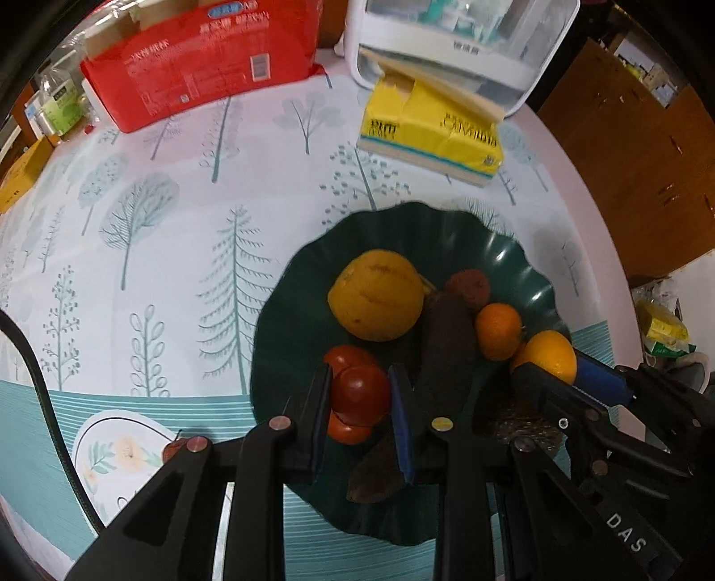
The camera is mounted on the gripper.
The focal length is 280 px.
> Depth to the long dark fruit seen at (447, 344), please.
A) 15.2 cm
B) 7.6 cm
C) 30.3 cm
A)
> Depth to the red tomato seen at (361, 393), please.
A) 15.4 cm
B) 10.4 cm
B)
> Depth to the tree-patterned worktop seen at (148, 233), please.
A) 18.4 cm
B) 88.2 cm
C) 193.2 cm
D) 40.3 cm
A)
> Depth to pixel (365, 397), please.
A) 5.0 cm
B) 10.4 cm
B)
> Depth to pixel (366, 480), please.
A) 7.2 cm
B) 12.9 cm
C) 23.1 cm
B)
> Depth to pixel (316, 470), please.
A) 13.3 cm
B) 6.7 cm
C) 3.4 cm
B)
